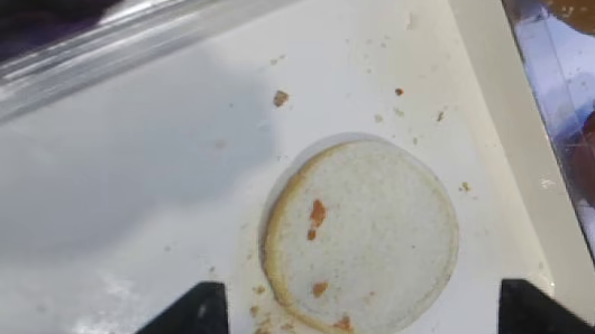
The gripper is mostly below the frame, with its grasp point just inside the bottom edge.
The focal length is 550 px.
Is the tray at pixel (140,174) on the gripper's right or left side?
a) right
b) left
-> b)
if the hand moves 50 mm straight ahead, does it still fall short of the tray at pixel (140,174)
a) Yes
b) No
-> a)
In the eye-in-hand camera, how far vertically is the tray at pixel (140,174) from the gripper's approach line, in millimetres? Roughly is fine.
-> 3 mm up
